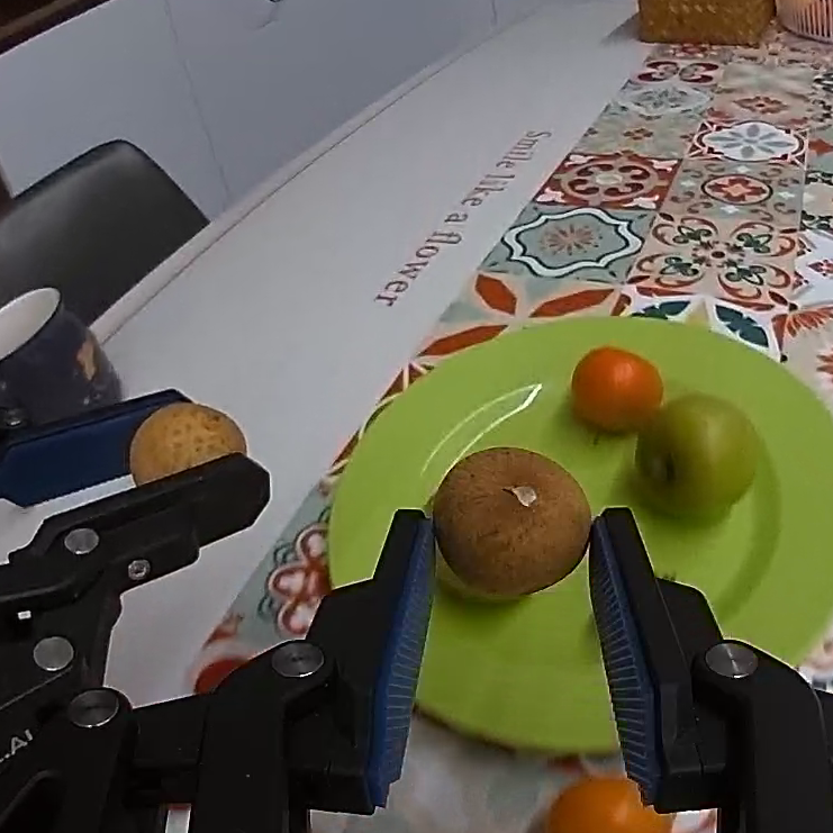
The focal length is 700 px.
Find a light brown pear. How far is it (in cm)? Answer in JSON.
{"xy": [188, 438], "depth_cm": 14.4}
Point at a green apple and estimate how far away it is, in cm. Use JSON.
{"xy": [699, 455], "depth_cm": 25.0}
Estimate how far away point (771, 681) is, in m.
0.07
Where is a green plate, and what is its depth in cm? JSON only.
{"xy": [793, 537], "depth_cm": 24.7}
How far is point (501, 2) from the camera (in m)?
1.95
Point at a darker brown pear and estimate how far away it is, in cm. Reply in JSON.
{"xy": [512, 521], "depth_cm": 10.8}
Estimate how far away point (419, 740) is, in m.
0.22
